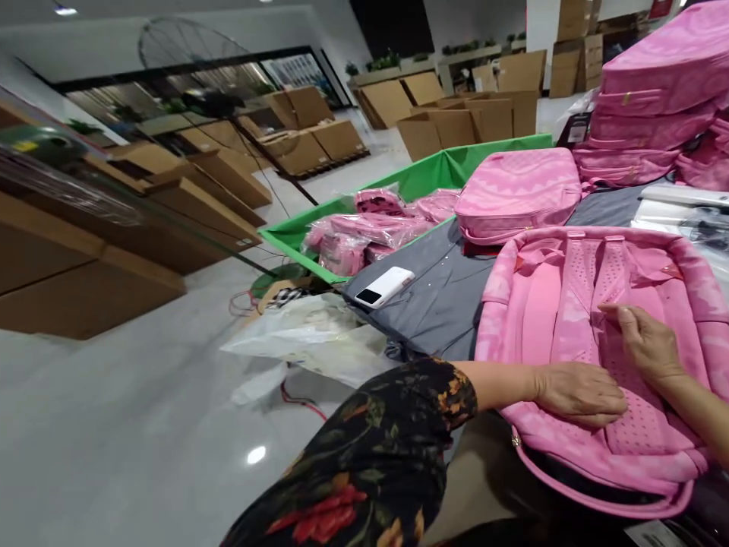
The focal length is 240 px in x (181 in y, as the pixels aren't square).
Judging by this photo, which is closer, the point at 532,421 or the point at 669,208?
the point at 532,421

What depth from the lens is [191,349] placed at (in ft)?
7.93

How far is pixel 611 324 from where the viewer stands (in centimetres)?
25.0

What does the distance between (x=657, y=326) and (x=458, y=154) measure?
227.0 centimetres

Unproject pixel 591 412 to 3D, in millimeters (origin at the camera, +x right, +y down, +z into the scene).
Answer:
(244, 216, 195)

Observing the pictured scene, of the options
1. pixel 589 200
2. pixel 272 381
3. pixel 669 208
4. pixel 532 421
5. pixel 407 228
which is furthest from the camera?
pixel 272 381

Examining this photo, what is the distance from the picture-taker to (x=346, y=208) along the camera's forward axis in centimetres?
195.1

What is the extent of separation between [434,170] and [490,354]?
2.27m

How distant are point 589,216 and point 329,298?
0.94 m

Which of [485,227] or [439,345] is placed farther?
[485,227]

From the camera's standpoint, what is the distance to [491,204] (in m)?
0.60

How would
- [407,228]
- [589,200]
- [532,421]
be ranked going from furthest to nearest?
[407,228]
[589,200]
[532,421]

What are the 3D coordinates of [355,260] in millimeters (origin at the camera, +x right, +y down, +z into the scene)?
(-33, -79, 1235)

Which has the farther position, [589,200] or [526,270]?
[589,200]

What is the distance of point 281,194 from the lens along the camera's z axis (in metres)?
4.71

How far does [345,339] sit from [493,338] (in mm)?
543

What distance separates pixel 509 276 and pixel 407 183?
1.91 m

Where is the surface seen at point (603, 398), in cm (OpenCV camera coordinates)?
(26.3, 19.9, 19.4)

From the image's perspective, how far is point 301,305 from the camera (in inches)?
40.04

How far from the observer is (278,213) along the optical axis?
12.366ft

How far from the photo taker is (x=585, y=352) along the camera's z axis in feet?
0.84

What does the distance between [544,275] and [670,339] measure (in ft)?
0.75

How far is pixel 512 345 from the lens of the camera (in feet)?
1.06
